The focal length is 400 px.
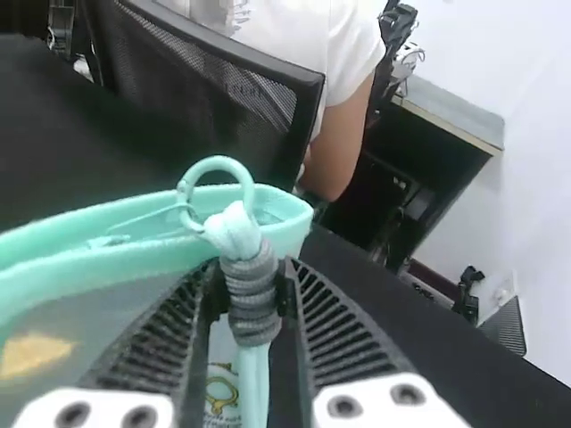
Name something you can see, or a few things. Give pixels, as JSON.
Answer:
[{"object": "pouch cord", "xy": [236, 228]}]

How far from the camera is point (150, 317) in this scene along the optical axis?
9.5 centimetres

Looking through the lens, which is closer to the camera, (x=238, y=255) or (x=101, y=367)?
(x=101, y=367)

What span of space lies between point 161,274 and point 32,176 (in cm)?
36.0

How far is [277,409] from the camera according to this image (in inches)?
12.66

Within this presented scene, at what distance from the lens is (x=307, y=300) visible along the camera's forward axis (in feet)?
0.357

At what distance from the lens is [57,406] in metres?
0.069

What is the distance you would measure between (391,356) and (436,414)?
0.016 meters

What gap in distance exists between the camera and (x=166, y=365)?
83 mm

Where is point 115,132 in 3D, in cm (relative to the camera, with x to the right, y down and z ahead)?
(-22.2, -10.3, 54.9)

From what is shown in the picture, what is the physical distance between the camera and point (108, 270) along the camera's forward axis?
0.420 feet

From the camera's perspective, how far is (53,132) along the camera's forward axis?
1.627ft

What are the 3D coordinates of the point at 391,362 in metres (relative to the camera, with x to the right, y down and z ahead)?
(0.023, 0.032, 0.086)

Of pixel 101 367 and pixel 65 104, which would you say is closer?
pixel 101 367

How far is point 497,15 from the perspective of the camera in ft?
4.884

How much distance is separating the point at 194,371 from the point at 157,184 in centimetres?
43.0

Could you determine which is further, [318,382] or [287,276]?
[287,276]

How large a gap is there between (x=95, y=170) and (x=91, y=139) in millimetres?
69
